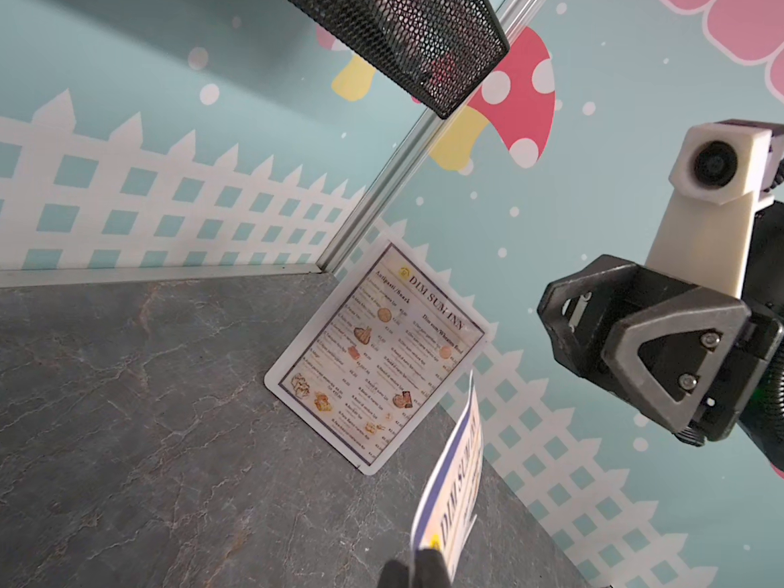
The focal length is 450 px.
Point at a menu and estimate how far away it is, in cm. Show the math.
Position in the image: (396, 337)
Opposite edges: (324, 426), (438, 288)
Size in the image = √((438 − 324)² + (426 − 288)²) = 179 px
True size ≈ 19.7 cm
Distance = focal length × true size ÷ size in the image = 450 × 19.7 ÷ 179 = 49.5 cm
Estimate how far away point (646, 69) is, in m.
0.646
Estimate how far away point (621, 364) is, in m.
0.187
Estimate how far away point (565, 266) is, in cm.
72.4
